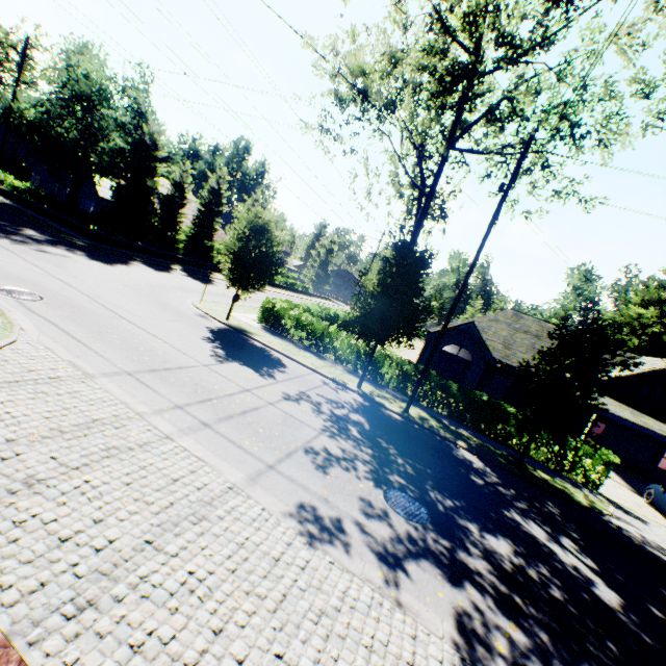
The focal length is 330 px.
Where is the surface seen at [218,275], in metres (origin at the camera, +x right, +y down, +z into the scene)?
(-12.70, -6.38, 36.78)

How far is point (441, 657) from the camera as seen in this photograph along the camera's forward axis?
4.48 metres

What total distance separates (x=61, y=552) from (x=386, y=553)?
4.82 meters

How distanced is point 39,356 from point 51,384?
1372mm

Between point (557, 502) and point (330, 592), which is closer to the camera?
point (330, 592)

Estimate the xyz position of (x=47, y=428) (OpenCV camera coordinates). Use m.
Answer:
(-4.78, 1.59, 5.57)

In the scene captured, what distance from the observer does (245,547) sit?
4859 mm

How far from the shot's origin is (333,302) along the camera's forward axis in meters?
77.2

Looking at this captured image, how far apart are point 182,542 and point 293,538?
1.74 metres

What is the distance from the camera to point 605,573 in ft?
27.1

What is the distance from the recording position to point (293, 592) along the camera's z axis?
14.8 ft

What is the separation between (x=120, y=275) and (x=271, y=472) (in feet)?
55.7

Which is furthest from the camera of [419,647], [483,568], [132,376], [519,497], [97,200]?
[97,200]

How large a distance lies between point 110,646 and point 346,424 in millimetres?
8102

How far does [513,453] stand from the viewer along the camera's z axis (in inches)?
593

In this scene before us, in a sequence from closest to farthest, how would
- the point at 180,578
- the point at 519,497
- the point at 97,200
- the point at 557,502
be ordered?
the point at 180,578 → the point at 519,497 → the point at 557,502 → the point at 97,200

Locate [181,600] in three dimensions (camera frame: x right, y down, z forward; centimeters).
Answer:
(-176, 311, 387)

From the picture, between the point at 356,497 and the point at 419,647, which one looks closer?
the point at 419,647

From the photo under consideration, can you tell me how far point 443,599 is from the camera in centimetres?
545

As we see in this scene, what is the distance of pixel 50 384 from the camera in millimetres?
6770

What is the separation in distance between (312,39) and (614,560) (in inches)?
956

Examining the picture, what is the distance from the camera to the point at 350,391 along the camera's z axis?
14.7 metres

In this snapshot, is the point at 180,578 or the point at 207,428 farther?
the point at 207,428
